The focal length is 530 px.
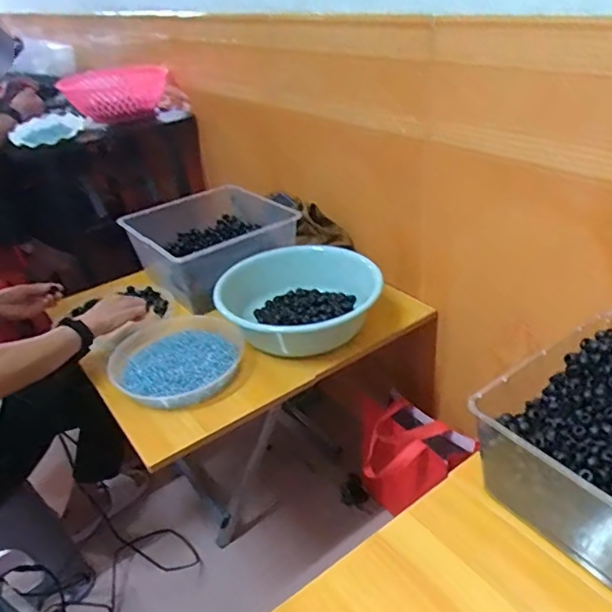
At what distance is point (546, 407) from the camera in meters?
0.66

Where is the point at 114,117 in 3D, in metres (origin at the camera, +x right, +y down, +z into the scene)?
(-0.505, -0.496, 1.438)

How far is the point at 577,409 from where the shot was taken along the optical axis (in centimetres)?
64.3

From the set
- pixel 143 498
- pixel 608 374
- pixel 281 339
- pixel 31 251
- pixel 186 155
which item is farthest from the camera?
pixel 31 251

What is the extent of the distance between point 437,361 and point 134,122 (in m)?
1.03

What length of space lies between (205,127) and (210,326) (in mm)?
756

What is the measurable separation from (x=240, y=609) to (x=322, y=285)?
655 millimetres

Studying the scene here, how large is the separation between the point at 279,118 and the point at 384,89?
0.31 metres

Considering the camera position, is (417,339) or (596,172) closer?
(596,172)

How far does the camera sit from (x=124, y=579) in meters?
1.10

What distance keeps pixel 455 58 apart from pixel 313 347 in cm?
49.6

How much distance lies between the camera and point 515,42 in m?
0.70

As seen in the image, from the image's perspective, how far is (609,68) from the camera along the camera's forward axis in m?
0.63

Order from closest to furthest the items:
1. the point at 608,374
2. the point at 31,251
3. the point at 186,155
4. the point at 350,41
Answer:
the point at 608,374 < the point at 350,41 < the point at 186,155 < the point at 31,251

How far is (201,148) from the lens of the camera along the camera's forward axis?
1.58m

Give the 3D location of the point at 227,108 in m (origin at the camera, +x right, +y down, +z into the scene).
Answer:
(-0.206, -0.519, 1.425)

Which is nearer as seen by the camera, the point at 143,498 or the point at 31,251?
the point at 143,498

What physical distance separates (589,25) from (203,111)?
3.673 ft

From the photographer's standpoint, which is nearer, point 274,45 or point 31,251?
point 274,45

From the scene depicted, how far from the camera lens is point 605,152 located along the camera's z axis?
2.265 ft

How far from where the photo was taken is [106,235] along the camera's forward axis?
5.695ft

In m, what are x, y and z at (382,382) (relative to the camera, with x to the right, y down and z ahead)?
(0.159, 0.161, 1.097)

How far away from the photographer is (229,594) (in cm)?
104.9
